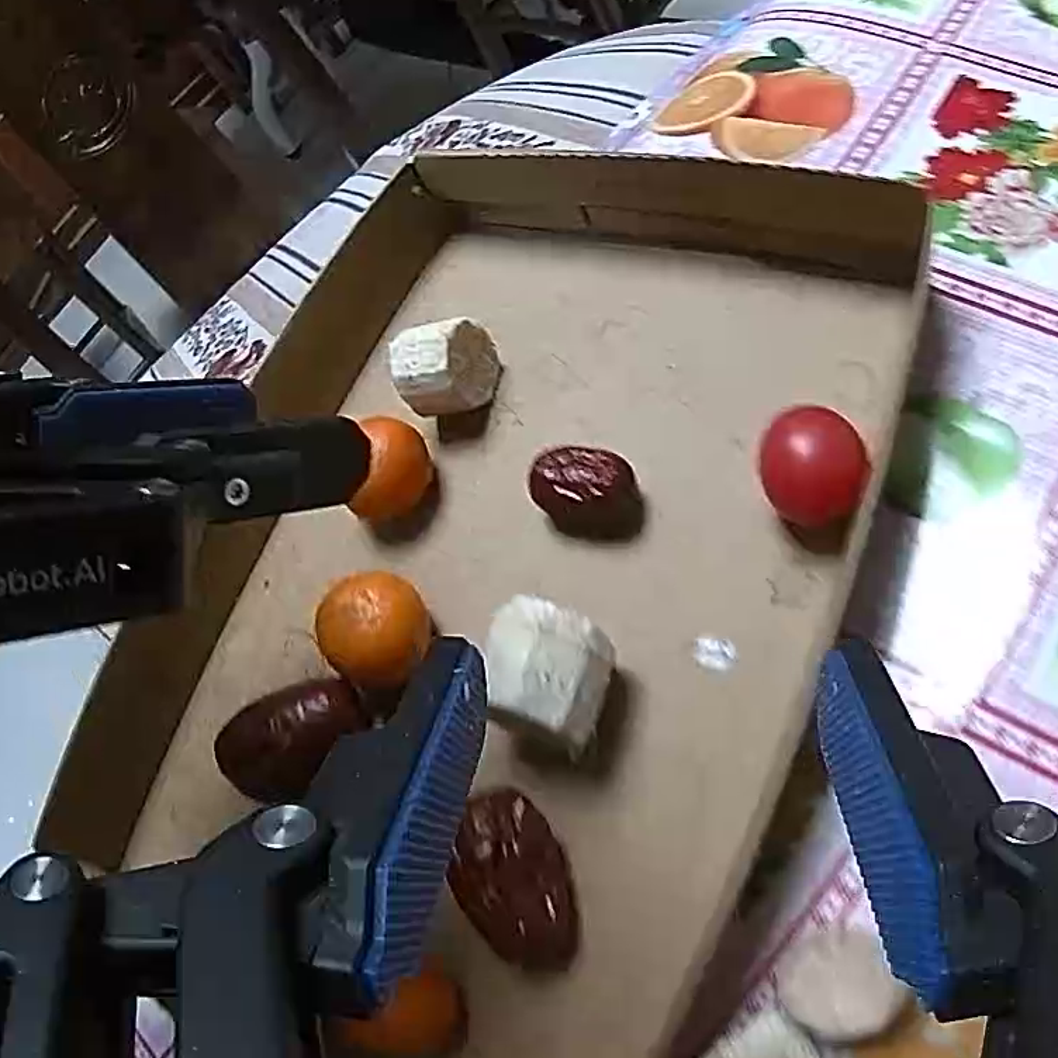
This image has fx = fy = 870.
If the box drawn around the wrinkled red date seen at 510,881 is expanded until it covers the red tomato seen at 815,467 too, which vertical edge of the box stays where it was, the right or left one?
left
Which way, leftward or rightward in the camera's view, must the red tomato seen at 815,467 be slid to knock into the wrinkled red date?
leftward
Treated as a south-up map, would the red tomato seen at 815,467 lie to the north of the wrinkled red date?
no
